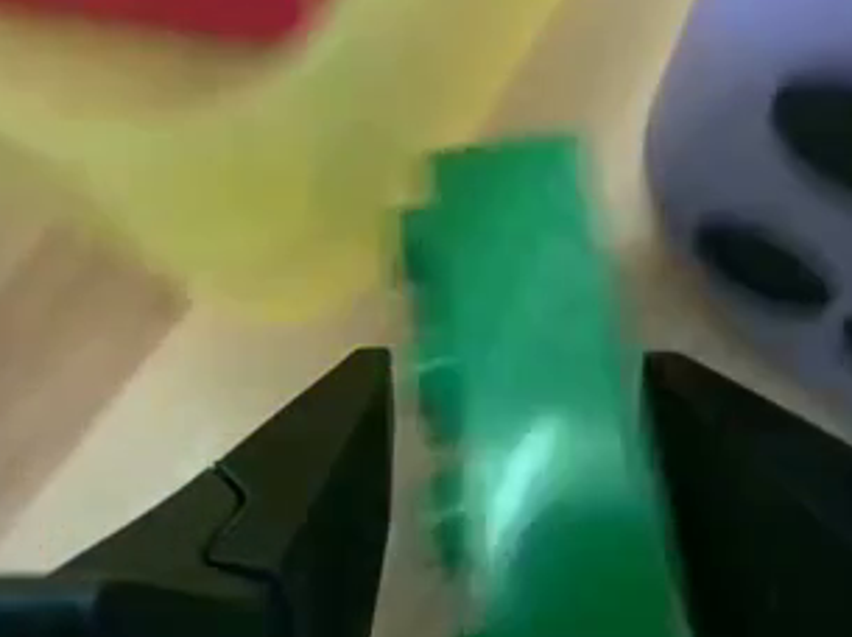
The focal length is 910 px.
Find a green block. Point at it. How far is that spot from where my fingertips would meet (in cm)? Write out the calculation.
Where the fingertips would meet: pixel (531, 387), depth ≈ 11.0 cm
Green block: pixel (515, 414), depth ≈ 9.1 cm
Ahead = object depth - fingertip depth = 9.1 - 11.0 = -1.9 cm
Right of the fingertips ≈ -0.3 cm
Down from the fingertips ≈ 0.0 cm
Straight-line distance = √(ahead² + right² + down²) = √((-1.9)² + (-0.3)² + 0.0²) = 1.9 cm
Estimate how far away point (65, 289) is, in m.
0.135
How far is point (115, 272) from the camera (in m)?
0.136
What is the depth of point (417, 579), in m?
0.115
